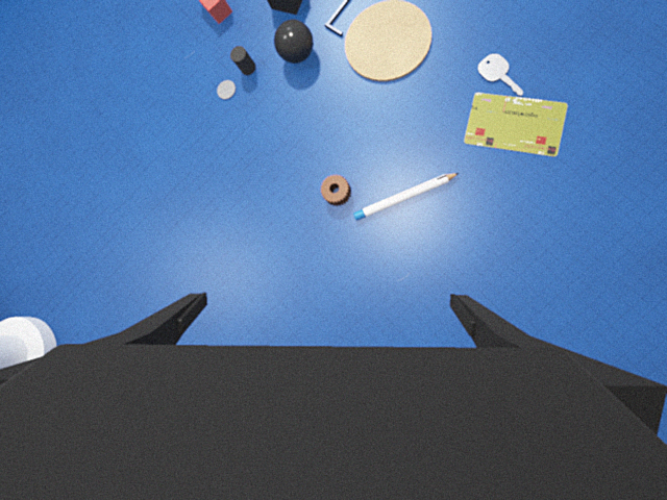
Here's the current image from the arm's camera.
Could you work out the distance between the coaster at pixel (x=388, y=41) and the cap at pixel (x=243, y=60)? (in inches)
6.2 inches.
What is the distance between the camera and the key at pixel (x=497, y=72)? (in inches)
16.3 inches.
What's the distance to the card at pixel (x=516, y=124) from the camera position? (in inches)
15.9 inches.
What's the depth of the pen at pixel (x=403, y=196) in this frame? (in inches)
16.2 inches.
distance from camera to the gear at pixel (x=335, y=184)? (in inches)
16.7 inches.
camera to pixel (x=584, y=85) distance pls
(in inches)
15.6 inches.
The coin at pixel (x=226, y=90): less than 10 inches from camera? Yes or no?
No.
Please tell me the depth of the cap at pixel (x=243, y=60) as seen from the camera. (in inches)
18.0 inches.
